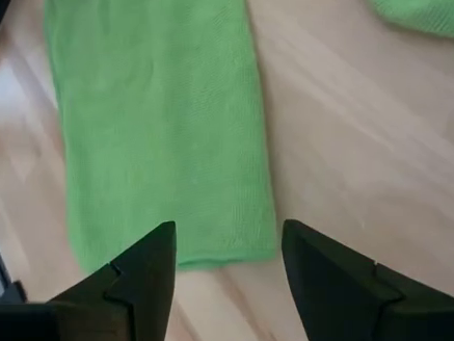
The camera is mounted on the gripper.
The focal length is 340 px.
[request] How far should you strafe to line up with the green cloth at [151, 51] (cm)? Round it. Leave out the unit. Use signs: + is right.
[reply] -5
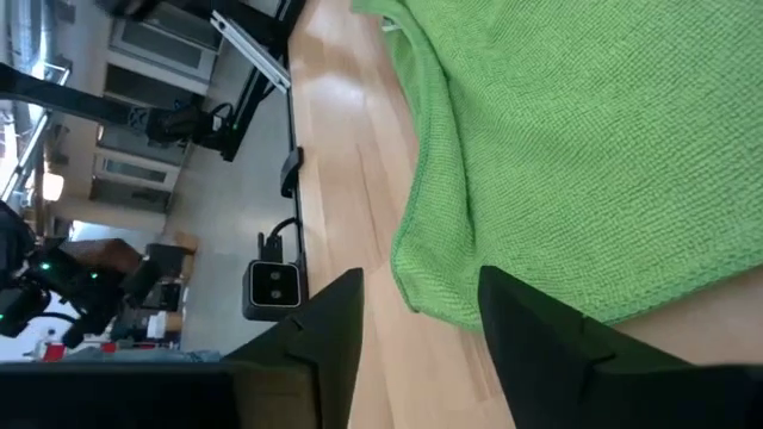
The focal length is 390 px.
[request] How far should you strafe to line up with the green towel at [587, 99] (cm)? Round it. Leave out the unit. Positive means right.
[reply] 8
